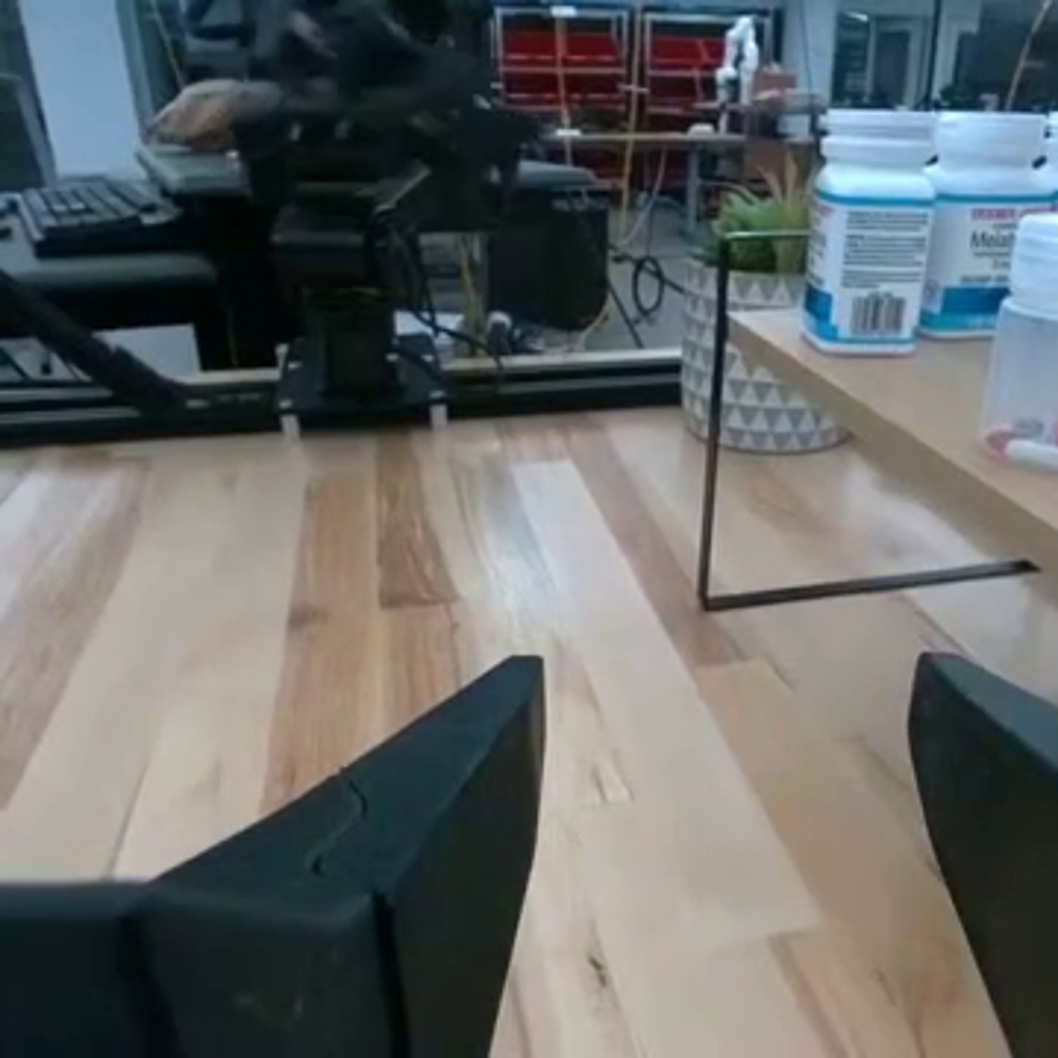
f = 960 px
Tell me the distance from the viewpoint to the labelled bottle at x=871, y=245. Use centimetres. ~34.1cm
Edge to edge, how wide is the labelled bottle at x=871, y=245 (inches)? ~1.6in
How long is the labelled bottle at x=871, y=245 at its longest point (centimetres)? ~7.4cm
